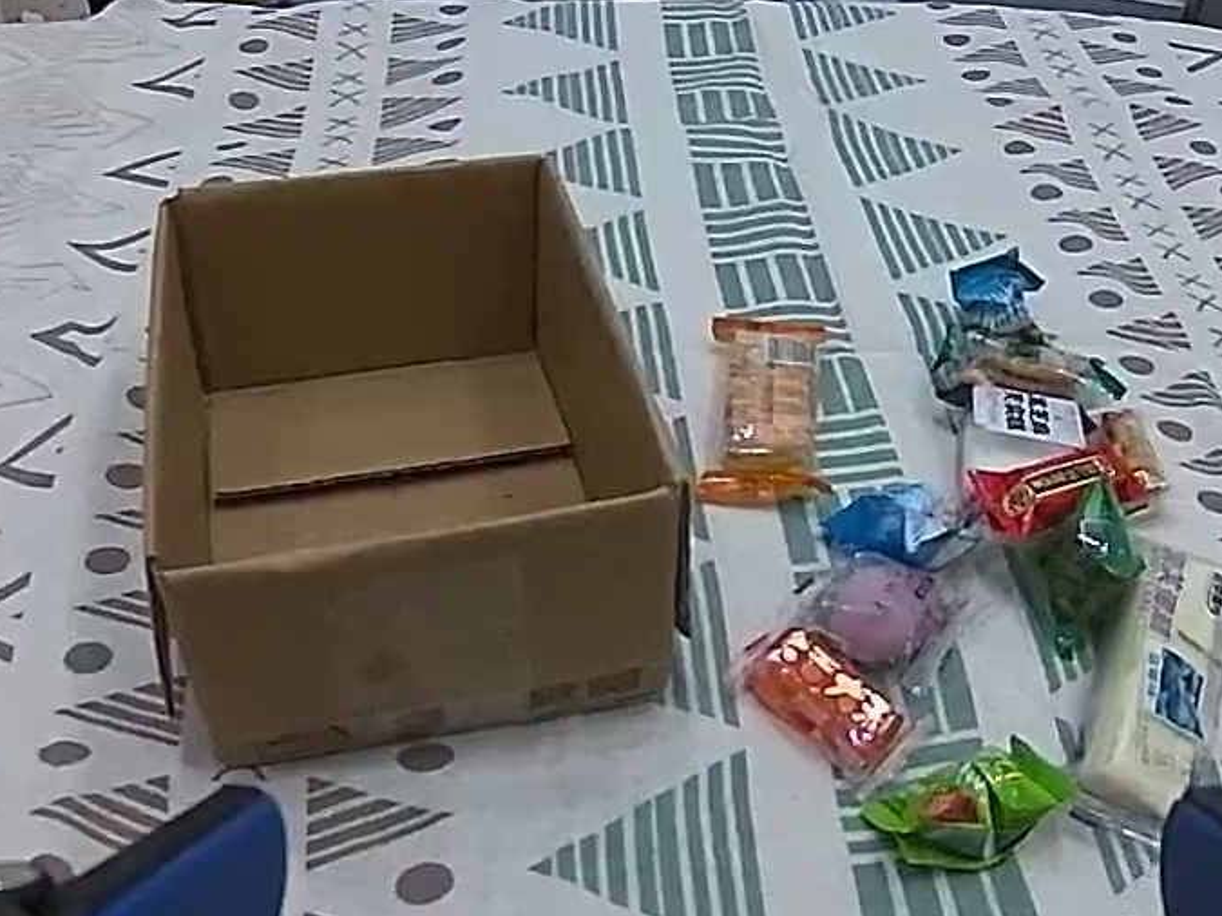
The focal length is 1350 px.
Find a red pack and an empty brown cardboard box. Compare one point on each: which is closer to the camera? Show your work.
Red pack: pixel (828, 697), depth ~ 43.9 cm
Empty brown cardboard box: pixel (400, 448), depth ~ 51.8 cm
Compare the depths: 43.9 < 51.8
Closer: red pack
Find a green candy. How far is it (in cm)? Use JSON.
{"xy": [964, 806], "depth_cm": 41.3}
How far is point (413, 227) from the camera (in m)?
0.52
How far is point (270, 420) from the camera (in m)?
0.52
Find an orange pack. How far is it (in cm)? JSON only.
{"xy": [759, 408], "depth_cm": 53.9}
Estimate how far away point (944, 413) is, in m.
0.58
